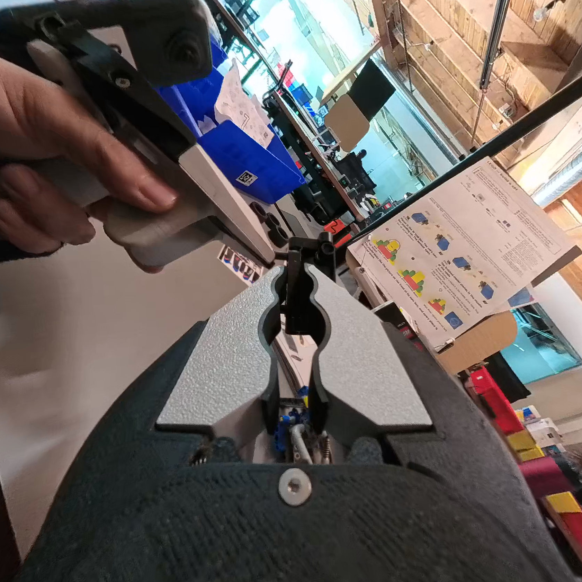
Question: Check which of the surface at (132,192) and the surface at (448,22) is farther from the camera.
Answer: the surface at (448,22)

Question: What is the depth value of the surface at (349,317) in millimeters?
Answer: approx. 96 millimetres

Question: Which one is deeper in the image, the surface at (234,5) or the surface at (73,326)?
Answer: the surface at (234,5)

